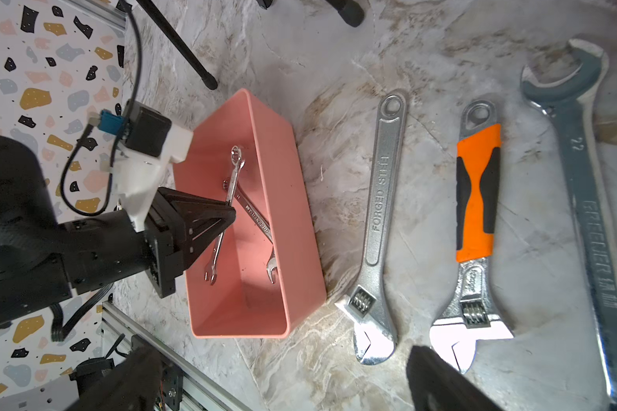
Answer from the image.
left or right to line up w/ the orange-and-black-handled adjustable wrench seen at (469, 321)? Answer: right
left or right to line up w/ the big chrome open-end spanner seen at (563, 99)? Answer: right
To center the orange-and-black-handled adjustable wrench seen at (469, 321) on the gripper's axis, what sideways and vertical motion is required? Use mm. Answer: right by 145, then down by 79
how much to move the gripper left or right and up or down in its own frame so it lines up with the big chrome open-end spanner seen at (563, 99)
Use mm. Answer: right by 192, then up by 71
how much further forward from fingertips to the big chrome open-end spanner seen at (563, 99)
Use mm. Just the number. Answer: 135
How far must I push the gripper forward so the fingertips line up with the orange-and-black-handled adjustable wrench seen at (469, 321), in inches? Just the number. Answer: 4
